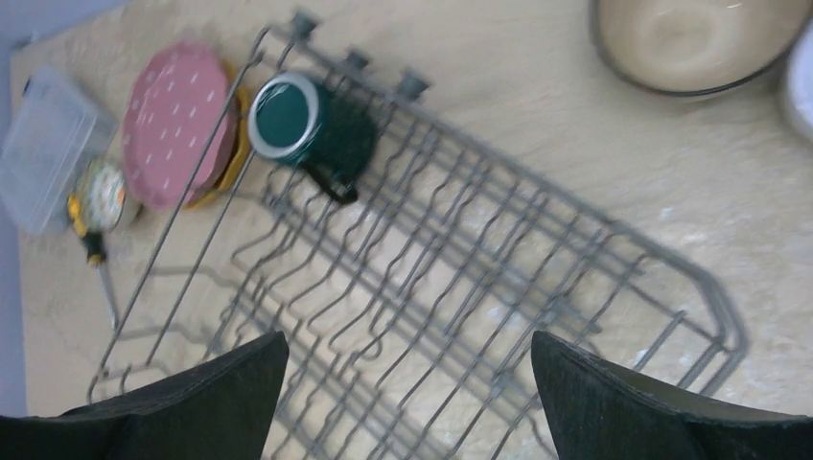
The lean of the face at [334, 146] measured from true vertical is 5°.
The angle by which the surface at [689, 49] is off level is 5°.
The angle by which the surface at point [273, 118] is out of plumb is 88°.
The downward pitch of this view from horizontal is 68°.
